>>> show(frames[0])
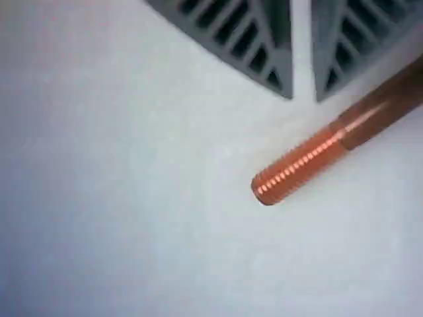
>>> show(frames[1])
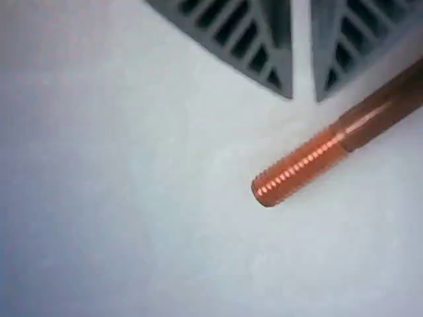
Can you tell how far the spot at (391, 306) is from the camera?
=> 159 millimetres.
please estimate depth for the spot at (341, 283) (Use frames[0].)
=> 163 millimetres.
